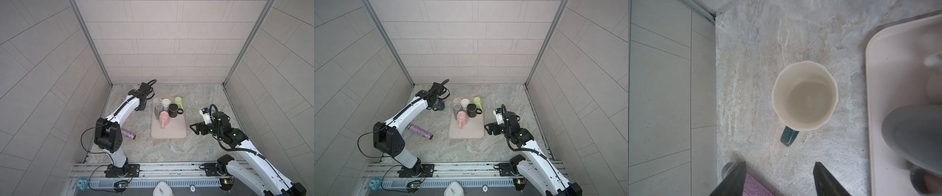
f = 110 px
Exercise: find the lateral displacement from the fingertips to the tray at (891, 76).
19.3 cm to the right.
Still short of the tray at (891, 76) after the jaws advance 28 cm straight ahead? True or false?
False.
